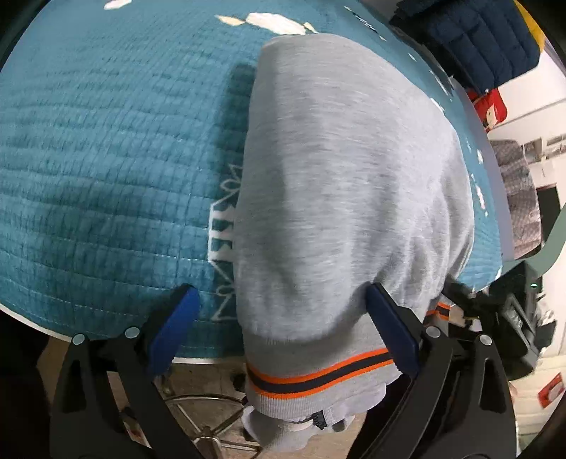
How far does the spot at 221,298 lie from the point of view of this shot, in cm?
11.6cm.
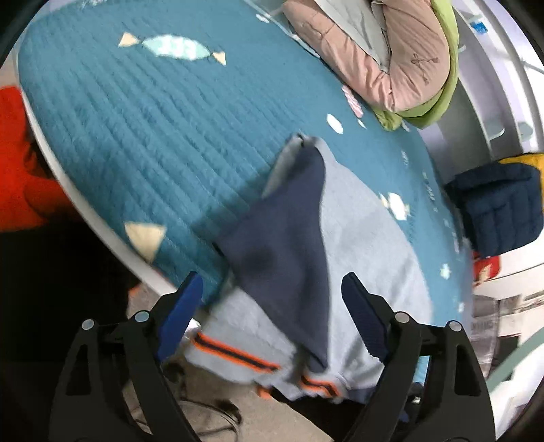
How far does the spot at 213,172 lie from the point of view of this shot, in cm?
18.5cm.
